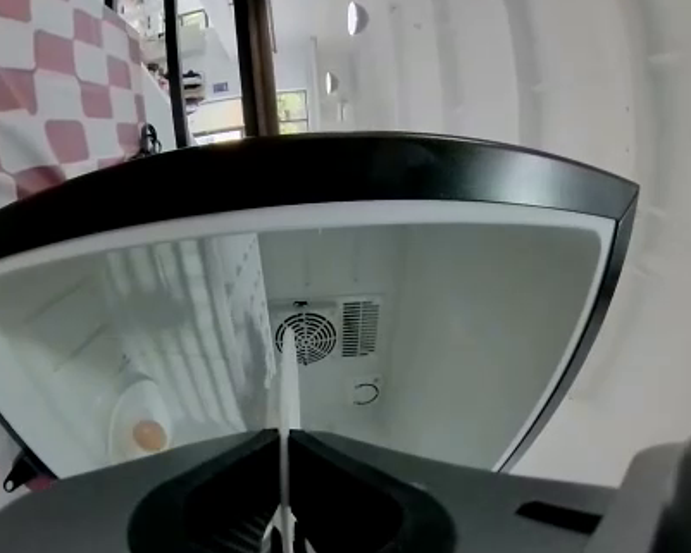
Q1. what is distance between the plate seen at (285, 447) and the surface at (462, 448)
[inches]
A1. approx 8.1 in

Q2. So how far away from us is the plate seen at (285, 447) in this picture, in inches?
A2. Around 3.5 in.

Q3. Looking at this photo, what's the depth of the surface at (462, 448), in inches?
A3. About 8.4 in from the camera.

Q4. How much greater is the camera distance to the surface at (126, 133) than to the surface at (104, 328), in inches?
A4. Looks like 5.0 in.

